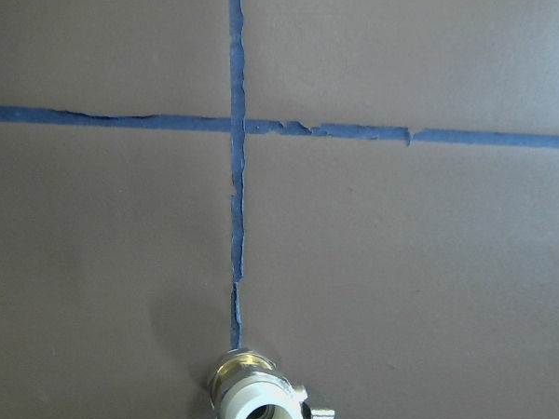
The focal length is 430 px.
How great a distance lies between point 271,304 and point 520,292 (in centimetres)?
19.2

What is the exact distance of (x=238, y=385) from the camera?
202 millimetres

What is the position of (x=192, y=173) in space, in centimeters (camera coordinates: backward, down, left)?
(-28.5, -2.4, 5.7)

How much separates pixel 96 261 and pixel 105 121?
0.09 meters

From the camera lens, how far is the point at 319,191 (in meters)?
0.30

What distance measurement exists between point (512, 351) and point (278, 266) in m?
0.19

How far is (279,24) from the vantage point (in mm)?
308

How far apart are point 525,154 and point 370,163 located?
13.2cm

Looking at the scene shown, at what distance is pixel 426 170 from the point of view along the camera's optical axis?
320 mm

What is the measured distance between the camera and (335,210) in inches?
11.92

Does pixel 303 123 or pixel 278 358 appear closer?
pixel 278 358

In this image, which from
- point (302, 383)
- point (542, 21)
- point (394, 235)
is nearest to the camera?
point (302, 383)

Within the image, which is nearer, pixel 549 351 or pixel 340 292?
pixel 340 292

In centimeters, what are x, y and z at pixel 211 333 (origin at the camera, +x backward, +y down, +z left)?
(-27.7, 8.0, 4.3)

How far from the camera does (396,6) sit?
32.9cm

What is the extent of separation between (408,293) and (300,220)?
0.09m

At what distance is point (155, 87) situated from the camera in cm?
28.6

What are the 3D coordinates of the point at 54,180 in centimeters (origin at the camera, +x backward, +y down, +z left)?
(-26.8, -1.8, 13.9)

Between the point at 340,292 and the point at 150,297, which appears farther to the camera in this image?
the point at 340,292

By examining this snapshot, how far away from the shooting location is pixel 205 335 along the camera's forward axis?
276 mm

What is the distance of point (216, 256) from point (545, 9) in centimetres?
33.5

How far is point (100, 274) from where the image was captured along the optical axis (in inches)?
10.53

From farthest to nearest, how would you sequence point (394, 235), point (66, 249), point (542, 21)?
point (542, 21)
point (394, 235)
point (66, 249)
